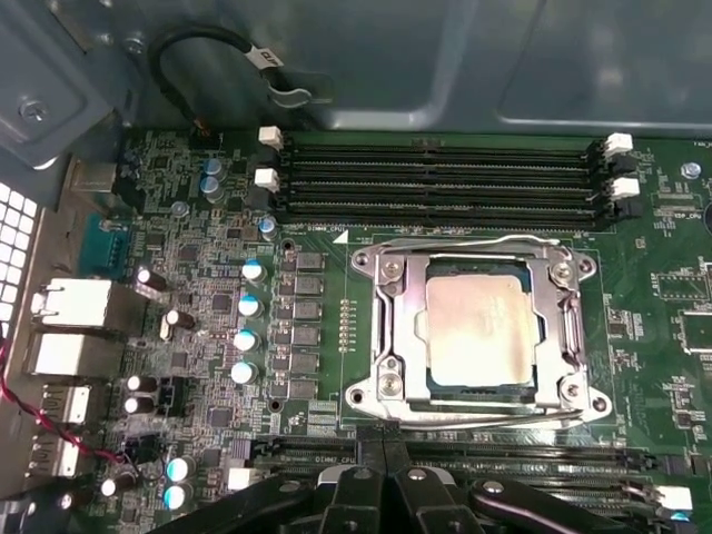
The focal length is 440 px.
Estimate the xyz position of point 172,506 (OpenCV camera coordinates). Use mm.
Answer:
(-65, 84, 156)

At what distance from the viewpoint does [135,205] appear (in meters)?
0.192

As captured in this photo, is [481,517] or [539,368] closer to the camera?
[481,517]

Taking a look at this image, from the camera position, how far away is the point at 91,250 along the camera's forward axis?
0.181 metres

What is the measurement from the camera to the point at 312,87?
0.183 meters

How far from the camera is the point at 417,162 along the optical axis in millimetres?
196

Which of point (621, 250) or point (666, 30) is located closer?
point (666, 30)

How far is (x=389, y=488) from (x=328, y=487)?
0.057 ft

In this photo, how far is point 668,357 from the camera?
17.5cm

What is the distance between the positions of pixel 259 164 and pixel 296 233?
0.033 meters

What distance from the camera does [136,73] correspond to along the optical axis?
6.50 inches

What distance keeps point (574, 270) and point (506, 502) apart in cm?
11.0

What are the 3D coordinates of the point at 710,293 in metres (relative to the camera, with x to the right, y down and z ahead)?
(0.148, 0.009, 0.182)

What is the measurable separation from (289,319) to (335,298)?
2.1 cm

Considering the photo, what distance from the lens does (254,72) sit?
0.172 m

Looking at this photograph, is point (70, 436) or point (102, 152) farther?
point (102, 152)

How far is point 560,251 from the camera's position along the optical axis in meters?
0.183

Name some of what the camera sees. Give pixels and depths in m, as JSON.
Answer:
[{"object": "lowered cpu cover", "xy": [384, 323], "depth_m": 0.176}]
